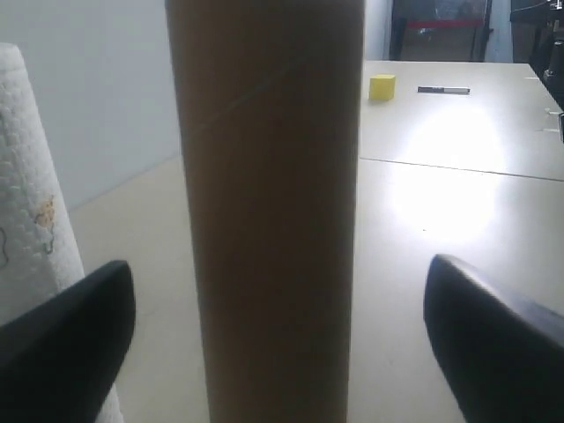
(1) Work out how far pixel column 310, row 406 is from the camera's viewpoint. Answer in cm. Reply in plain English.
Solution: Along the camera's viewing axis, pixel column 310, row 406 is 13.4 centimetres out.
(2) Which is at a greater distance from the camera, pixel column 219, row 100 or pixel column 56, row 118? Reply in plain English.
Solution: Out of pixel column 219, row 100 and pixel column 56, row 118, the one further from the camera is pixel column 56, row 118.
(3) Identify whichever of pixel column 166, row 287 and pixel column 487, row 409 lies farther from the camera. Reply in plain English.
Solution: Ranking pixel column 166, row 287 and pixel column 487, row 409 by depth, the farther comes out as pixel column 166, row 287.
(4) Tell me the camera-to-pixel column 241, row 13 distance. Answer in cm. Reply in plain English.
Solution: Relative to the camera, pixel column 241, row 13 sits at a depth of 9.0 centimetres.
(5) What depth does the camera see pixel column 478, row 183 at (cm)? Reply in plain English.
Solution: Relative to the camera, pixel column 478, row 183 sits at a depth of 64.2 centimetres.
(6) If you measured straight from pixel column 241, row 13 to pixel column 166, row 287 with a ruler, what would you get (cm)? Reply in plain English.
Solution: As the crow flies, pixel column 241, row 13 to pixel column 166, row 287 is 38.2 centimetres.
